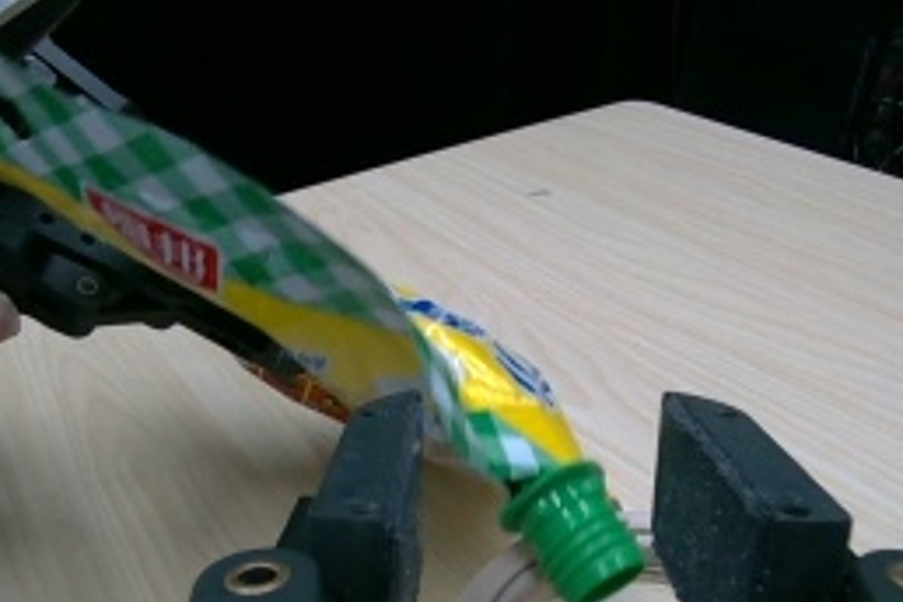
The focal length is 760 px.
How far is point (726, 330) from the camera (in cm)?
38.0
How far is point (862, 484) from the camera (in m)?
0.293
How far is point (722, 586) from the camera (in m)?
0.086
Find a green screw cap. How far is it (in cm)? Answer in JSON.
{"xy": [561, 512], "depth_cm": 14.4}
